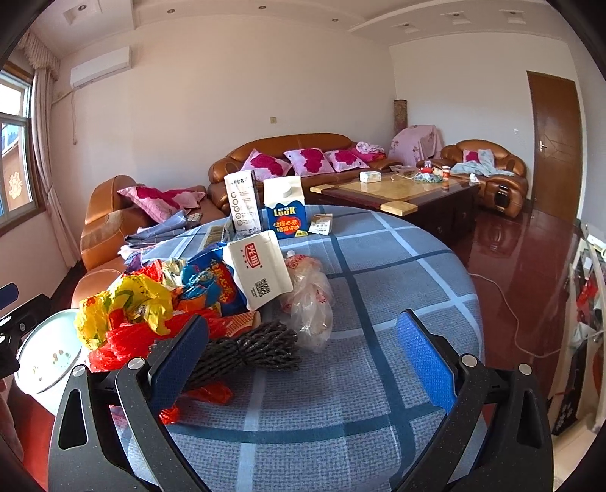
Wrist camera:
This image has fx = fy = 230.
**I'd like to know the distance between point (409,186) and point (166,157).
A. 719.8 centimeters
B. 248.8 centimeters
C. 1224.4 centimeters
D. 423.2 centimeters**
B. 248.8 centimeters

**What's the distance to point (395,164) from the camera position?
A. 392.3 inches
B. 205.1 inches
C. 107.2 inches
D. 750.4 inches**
C. 107.2 inches

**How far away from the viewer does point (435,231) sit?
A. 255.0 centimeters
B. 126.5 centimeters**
B. 126.5 centimeters

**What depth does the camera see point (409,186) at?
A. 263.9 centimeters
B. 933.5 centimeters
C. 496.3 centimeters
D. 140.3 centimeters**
D. 140.3 centimeters

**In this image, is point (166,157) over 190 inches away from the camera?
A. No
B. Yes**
A. No

